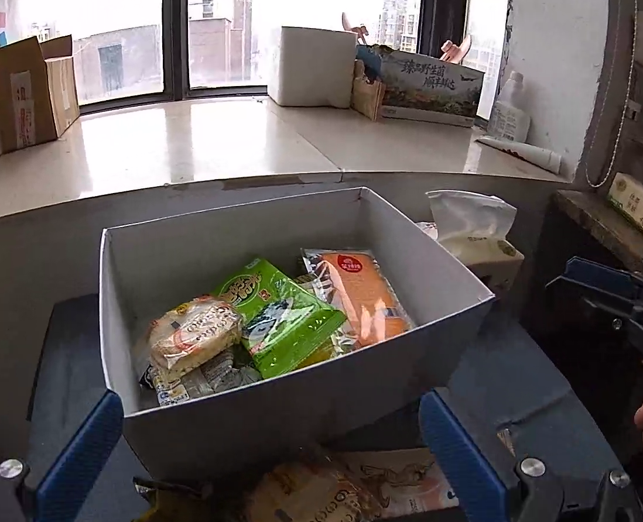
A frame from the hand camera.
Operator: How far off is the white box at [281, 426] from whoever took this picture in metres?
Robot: 0.220 m
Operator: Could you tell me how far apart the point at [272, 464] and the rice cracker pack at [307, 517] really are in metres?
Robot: 0.071 m
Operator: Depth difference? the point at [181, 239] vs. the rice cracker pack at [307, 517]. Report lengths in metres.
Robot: 0.141 m
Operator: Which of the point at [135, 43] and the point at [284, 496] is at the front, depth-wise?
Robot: The point at [284, 496]
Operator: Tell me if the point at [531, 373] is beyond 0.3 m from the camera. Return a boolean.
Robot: True
